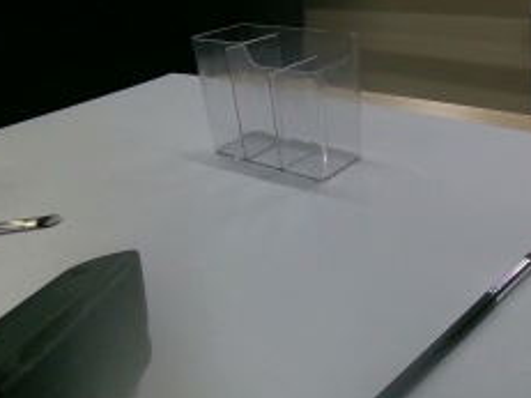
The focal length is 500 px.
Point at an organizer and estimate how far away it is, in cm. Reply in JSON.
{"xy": [279, 97], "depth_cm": 36.8}
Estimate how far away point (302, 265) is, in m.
0.296
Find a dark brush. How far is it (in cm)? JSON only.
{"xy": [447, 341], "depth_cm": 23.3}
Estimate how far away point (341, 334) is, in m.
0.245
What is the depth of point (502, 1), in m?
1.388
